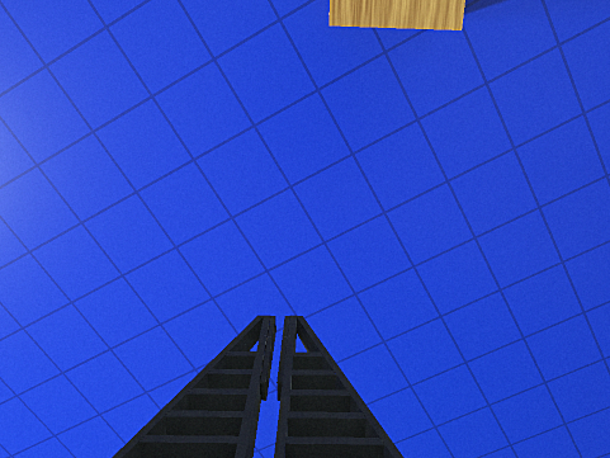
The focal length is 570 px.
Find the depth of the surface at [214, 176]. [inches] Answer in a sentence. The surface at [214, 176] has a depth from the camera of 9.7 in.
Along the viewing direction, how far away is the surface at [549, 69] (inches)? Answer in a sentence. Measured from the camera, the surface at [549, 69] is 8.8 in away.
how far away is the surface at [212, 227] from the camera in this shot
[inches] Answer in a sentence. The distance between the camera and the surface at [212, 227] comes out to 10.1 in.
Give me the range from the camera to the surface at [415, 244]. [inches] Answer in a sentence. The surface at [415, 244] sits 10.0 in from the camera.
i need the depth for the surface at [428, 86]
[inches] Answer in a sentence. Relative to the camera, the surface at [428, 86] sits at a depth of 9.0 in.
